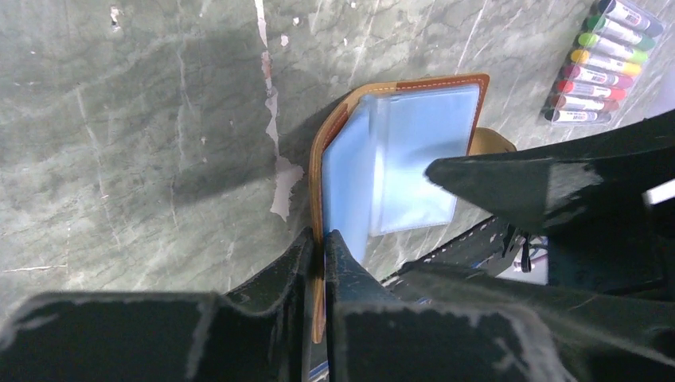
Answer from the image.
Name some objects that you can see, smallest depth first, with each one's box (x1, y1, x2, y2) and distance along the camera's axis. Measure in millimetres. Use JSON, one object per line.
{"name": "colored marker", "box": [587, 15, 656, 51], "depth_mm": 267}
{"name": "colored marker", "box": [571, 49, 642, 76], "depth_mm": 270}
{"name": "colored marker", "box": [563, 64, 634, 89], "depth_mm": 277}
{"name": "colored marker", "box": [557, 80, 627, 100], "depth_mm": 286}
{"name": "colored marker", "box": [578, 33, 648, 64], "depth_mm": 286}
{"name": "colored marker", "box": [550, 95, 619, 112], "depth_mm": 291}
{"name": "clear plastic marker case", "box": [542, 0, 665, 125], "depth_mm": 292}
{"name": "colored marker", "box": [544, 110, 611, 123], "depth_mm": 292}

